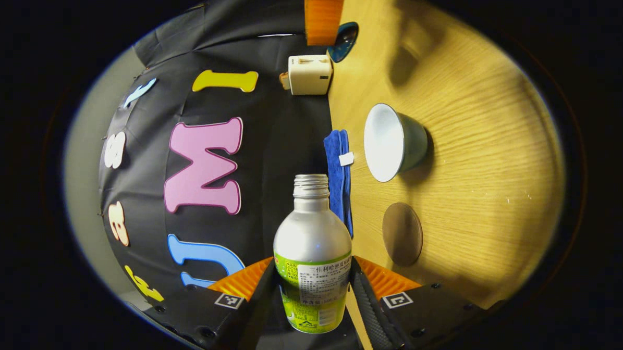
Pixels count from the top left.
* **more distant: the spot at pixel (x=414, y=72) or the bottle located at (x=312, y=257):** The spot at pixel (x=414, y=72).
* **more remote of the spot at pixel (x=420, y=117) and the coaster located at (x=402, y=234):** The coaster located at (x=402, y=234).
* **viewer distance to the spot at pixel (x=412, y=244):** 16cm.
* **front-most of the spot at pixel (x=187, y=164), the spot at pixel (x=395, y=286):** The spot at pixel (x=395, y=286).
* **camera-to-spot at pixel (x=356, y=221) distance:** 37cm.
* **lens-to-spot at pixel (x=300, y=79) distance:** 48cm.
